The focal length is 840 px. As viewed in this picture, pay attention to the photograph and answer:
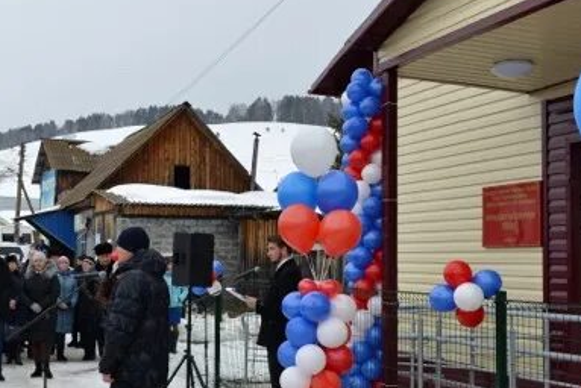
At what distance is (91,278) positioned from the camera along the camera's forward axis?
12555 millimetres

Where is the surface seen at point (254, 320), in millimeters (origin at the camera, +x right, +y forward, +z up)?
(-681, 15545, -2339)

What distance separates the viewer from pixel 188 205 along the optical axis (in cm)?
2424

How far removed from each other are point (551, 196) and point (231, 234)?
17081 mm

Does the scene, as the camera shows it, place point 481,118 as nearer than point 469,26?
No

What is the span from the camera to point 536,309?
6.45 m

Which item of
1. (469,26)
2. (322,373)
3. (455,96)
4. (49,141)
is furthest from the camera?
(49,141)

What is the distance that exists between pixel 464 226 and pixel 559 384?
3.20 metres

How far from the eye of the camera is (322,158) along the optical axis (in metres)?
5.54

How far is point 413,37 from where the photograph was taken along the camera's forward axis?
8.28 m

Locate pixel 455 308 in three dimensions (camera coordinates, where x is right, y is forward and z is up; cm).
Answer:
(138, 732, -97)

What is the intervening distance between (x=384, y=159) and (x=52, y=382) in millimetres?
5166

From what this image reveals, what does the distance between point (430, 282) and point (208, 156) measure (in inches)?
1006

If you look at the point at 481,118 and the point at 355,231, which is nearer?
the point at 355,231

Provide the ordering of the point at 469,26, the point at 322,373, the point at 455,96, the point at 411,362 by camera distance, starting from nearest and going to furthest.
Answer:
1. the point at 322,373
2. the point at 469,26
3. the point at 411,362
4. the point at 455,96

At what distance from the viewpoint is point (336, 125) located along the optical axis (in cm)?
2937

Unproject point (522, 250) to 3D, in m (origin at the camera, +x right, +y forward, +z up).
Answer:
(2.34, 8.92, -0.58)

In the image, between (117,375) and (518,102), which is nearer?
(117,375)

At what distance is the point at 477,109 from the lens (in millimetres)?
9549

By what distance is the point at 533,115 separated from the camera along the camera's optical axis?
887cm

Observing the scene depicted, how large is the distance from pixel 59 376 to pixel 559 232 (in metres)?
6.55

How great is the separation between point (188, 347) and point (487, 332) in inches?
109

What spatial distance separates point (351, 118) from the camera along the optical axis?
28.8ft
